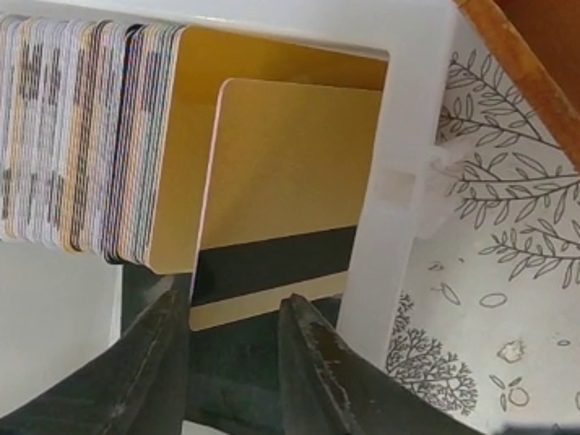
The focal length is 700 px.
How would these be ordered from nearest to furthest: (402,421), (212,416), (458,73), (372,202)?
(402,421) → (372,202) → (458,73) → (212,416)

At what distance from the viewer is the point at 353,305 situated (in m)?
0.142

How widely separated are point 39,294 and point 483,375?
0.133 metres

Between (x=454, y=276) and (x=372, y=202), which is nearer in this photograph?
(x=372, y=202)

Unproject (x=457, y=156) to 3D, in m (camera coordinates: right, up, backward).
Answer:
(0.046, 0.017, -0.201)

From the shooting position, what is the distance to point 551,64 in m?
0.189

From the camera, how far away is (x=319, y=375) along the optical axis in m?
0.096

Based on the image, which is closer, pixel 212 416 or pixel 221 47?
pixel 221 47

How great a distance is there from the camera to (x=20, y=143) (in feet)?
0.504

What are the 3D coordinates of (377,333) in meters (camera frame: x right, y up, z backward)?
(0.017, -0.023, -0.143)

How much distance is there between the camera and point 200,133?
146 mm

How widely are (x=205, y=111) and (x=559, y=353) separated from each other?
12.5 centimetres

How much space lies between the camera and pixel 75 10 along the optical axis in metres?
0.153

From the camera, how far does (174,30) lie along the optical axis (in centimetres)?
14.0

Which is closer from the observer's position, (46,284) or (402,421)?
(402,421)

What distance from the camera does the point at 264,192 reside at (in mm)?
149

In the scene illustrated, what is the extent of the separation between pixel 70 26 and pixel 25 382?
0.117 meters

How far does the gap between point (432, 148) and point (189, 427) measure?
152 millimetres

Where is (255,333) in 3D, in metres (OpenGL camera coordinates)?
(-0.011, -0.037, -0.223)

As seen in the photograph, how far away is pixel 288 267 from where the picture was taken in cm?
15.6

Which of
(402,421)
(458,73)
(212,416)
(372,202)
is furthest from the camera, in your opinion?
(212,416)

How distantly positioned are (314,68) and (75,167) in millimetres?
56

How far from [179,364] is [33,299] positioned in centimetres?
10.1
